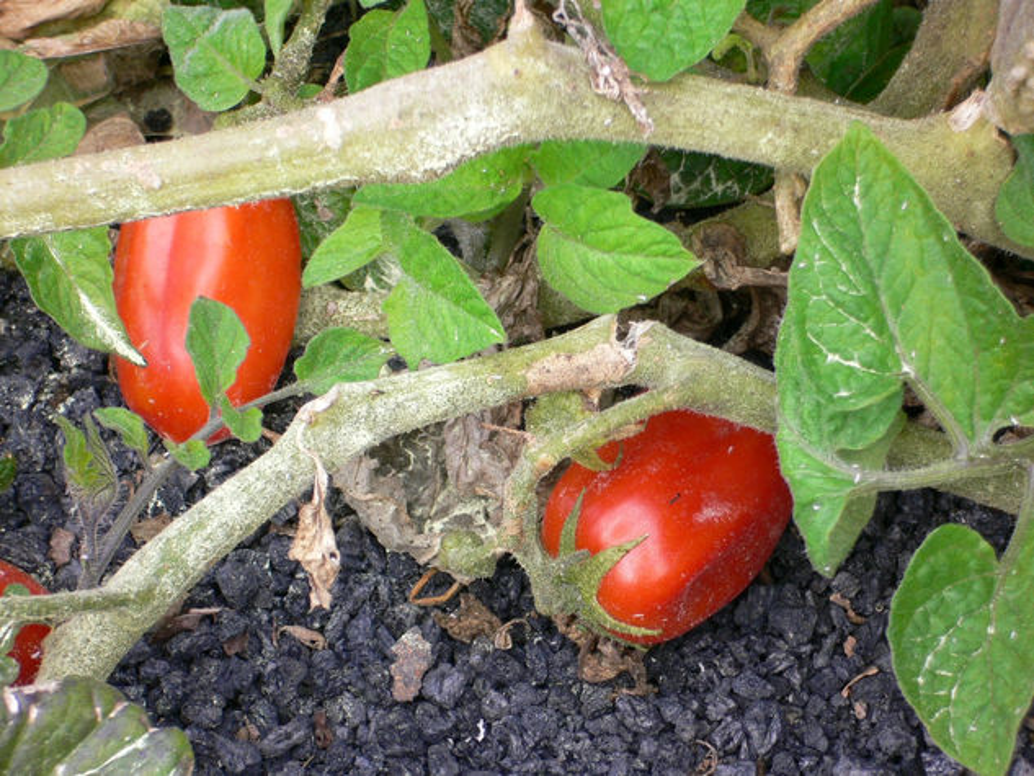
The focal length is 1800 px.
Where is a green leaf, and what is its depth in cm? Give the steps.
Location: (456, 188)
Endpoints: (356, 203), (523, 173)
Size in pixels = sqrt((523 - 356)^2 + (203 - 173)^2) = 170 px
Actual size ≈ 3.9 cm
Distance = focal length * actual size / size in pixels = 1800 * 3.9 / 170 = 41.3 cm
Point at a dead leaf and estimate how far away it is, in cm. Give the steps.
Location: (317, 543)
Endpoints: (314, 456), (319, 605)
Size in pixels = sqrt((319 - 314)^2 + (605 - 456)^2) = 149 px
Actual size ≈ 3.4 cm
Distance = focal length * actual size / size in pixels = 1800 * 3.4 / 149 = 41.1 cm
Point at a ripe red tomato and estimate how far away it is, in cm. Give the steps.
Location: (677, 515)
Endpoints: (598, 590), (775, 453)
Size in pixels = sqrt((775 - 598)^2 + (590 - 453)^2) = 224 px
Actual size ≈ 5.9 cm
Distance = focal length * actual size / size in pixels = 1800 * 5.9 / 224 = 47.4 cm
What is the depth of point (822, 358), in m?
0.39
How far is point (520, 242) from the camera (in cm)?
51.5
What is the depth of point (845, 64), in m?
0.50
